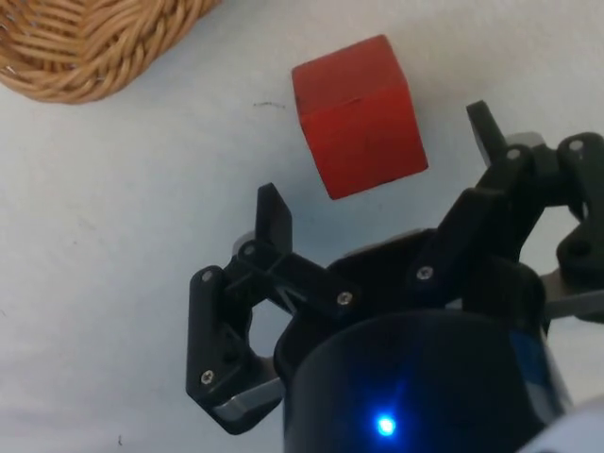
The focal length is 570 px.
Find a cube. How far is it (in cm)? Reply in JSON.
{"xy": [359, 115], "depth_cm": 24.6}
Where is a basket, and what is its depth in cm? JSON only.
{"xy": [86, 48], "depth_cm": 21.4}
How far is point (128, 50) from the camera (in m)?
0.203
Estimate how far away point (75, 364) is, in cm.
42.1
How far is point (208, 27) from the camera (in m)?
0.268
